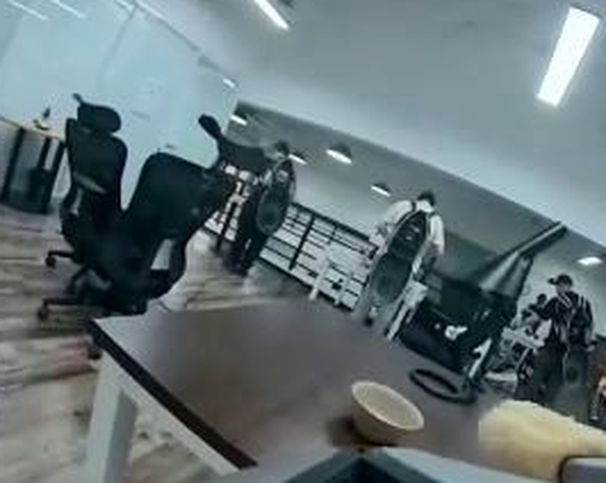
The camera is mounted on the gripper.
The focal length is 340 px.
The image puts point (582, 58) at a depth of 1.84 metres.
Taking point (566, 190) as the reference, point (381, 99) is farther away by 1.01 metres.
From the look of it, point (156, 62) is 4.03 metres from the camera.
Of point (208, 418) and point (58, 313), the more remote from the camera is point (58, 313).
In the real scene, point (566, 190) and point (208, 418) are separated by 4.22 metres, point to point.
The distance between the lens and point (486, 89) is 3.50 metres.
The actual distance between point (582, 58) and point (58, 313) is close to 3.64 metres.
